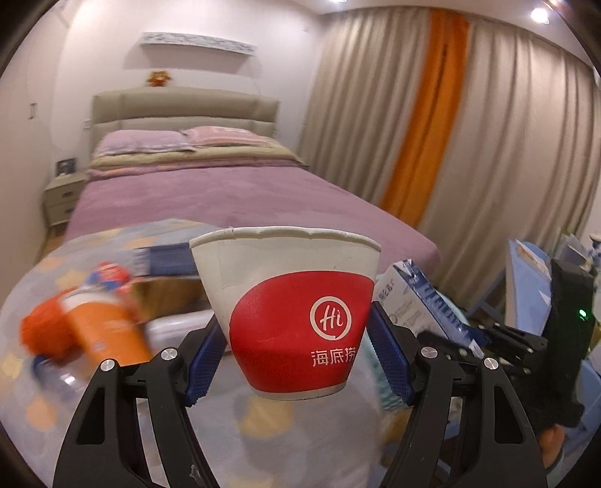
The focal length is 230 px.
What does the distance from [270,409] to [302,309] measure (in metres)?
0.168

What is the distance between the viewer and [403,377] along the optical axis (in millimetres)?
67

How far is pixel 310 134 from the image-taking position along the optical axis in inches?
97.99

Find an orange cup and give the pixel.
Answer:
(105, 330)

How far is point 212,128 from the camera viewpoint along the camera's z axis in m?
1.545

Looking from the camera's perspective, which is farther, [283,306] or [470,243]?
[470,243]

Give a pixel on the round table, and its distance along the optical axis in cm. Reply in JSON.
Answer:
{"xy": [301, 443], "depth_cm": 15.7}

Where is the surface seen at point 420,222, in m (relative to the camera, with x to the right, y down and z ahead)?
(1.001, -0.220, 1.752)

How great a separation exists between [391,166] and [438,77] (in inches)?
37.54

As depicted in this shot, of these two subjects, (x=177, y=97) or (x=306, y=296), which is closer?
(x=306, y=296)

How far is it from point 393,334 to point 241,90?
2567mm

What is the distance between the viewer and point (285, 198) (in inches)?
46.84

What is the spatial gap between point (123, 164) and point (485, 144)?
246.3 centimetres

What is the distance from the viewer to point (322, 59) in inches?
81.09

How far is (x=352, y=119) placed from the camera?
1.992 meters

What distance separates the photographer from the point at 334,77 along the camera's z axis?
1.994 meters

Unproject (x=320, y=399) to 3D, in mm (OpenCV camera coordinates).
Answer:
(21, 157, 203)

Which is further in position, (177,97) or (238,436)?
(177,97)

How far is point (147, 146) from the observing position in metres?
1.162
